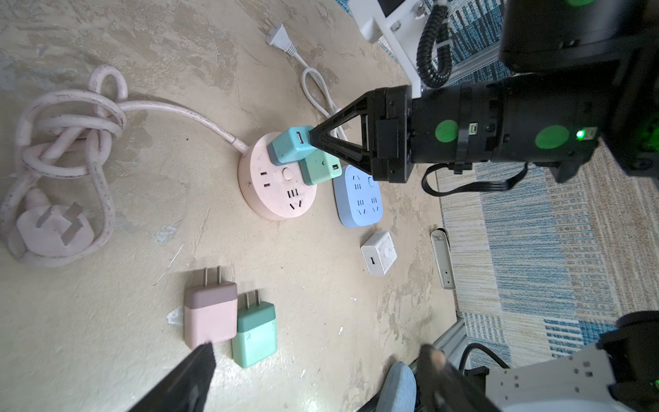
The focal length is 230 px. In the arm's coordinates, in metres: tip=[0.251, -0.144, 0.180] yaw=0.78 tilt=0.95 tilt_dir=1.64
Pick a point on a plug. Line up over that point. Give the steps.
Plug: pixel (56, 232)
Where the gripper would land: (197, 289)
Offset right in the image ≈ -0.088 m
Offset up in the image ≈ 0.041 m
Image right, in the arm's axes = (cos(yaw), sin(yaw)) = (cos(0.78), sin(0.78)) = (0.711, 0.703)
Image up, in the arm's axes = (-sin(yaw), cos(yaw)) = (-0.703, 0.711)
Move = offset right · image right + offset up · image up = -0.088 · (0.711, 0.703) + 0.041 · (-0.703, 0.711) = (-0.091, -0.033) m
Goal = tip + move = (0.251, -0.144) + (-0.091, -0.033) = (0.160, -0.177) m
Length of the move = √((-0.091)² + (-0.033)²) = 0.097 m
Already lined up (within 0.02 m)? 0.097 ≥ 0.02, so no
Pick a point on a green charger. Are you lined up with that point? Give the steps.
Green charger: pixel (255, 341)
Where the gripper would land: (197, 289)
Offset right in the image ≈ 0.056 m
Offset up in the image ≈ -0.051 m
Image right, in the arm's axes = (cos(yaw), sin(yaw)) = (cos(0.78), sin(0.78)) = (0.711, 0.703)
Image up, in the arm's axes = (-sin(yaw), cos(yaw)) = (-0.703, 0.711)
Move = offset right · image right + offset up · image up = 0.056 · (0.711, 0.703) + (-0.051) · (-0.703, 0.711) = (0.076, 0.003) m
Goal = tip + move = (0.251, -0.144) + (0.076, 0.003) = (0.327, -0.141) m
Length of the move = √(0.076² + 0.003²) = 0.076 m
Lined up (within 0.02 m)? 0.076 ≥ 0.02, so no
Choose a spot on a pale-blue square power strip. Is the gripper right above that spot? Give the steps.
Pale-blue square power strip: pixel (358, 195)
Where the gripper would land: (197, 289)
Offset right in the image ≈ 0.232 m
Offset up in the image ≈ 0.112 m
Image right, in the arm's axes = (cos(yaw), sin(yaw)) = (cos(0.78), sin(0.78)) = (0.711, 0.703)
Image up, in the arm's axes = (-sin(yaw), cos(yaw)) = (-0.703, 0.711)
Move = offset right · image right + offset up · image up = 0.232 · (0.711, 0.703) + 0.112 · (-0.703, 0.711) = (0.086, 0.243) m
Goal = tip + move = (0.251, -0.144) + (0.086, 0.243) = (0.337, 0.099) m
Length of the move = √(0.086² + 0.243²) = 0.258 m
Lined up (within 0.02 m)? 0.258 ≥ 0.02, so no
